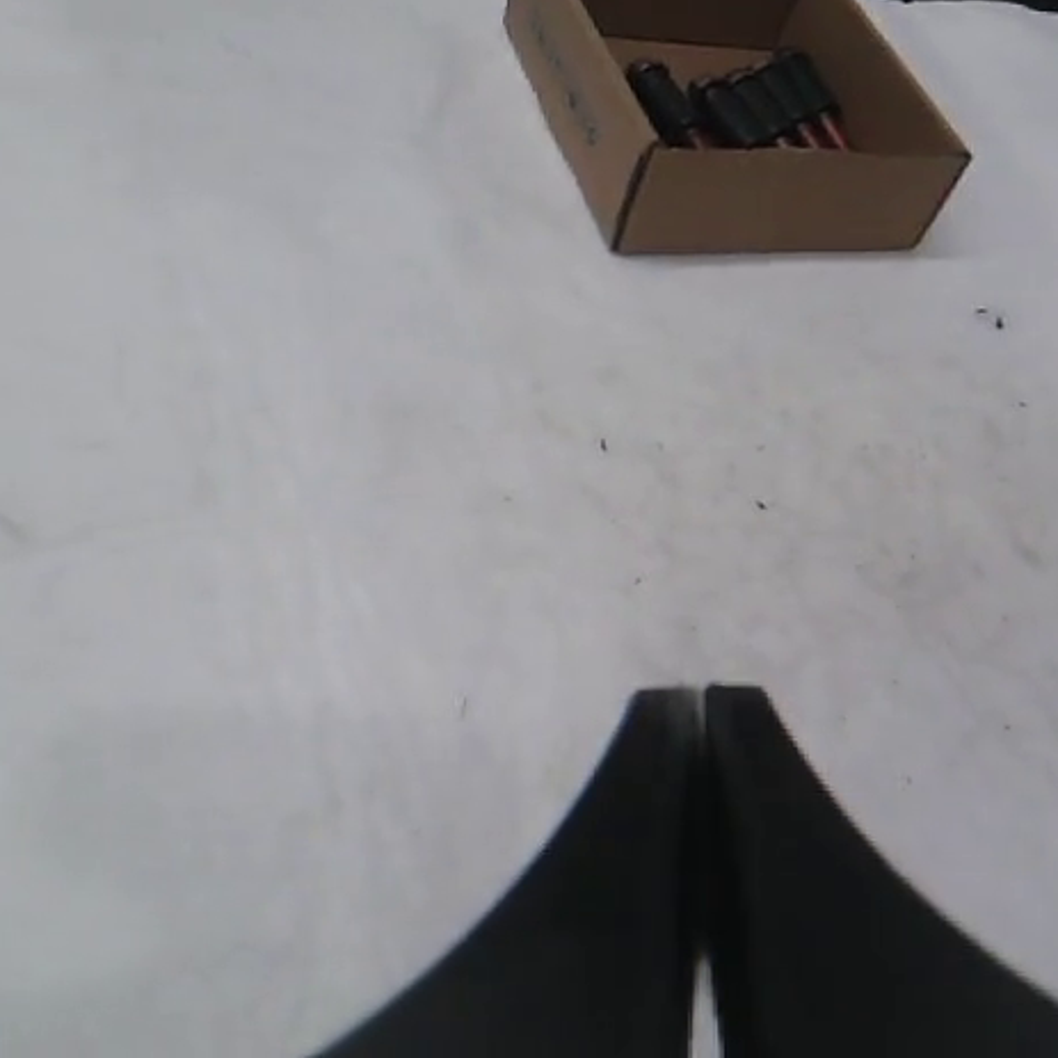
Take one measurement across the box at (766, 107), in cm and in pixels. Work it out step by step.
Physical span ≈ 16.3 cm
Opposite edges: (542, 107), (935, 107)
Span in pixels = 935 − 542 = 393 px
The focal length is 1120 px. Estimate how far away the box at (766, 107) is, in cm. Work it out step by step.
Depth = focal length × physical span ÷ span in pixels = 1120 × 16.3 ÷ 393 = 46.5 cm
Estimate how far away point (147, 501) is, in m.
0.30
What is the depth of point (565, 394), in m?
0.38
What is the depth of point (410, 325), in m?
0.37
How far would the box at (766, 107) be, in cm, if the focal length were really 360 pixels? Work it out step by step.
Depth = focal length × physical span ÷ span in pixels = 360 × 16.3 ÷ 393 = 14.9 cm
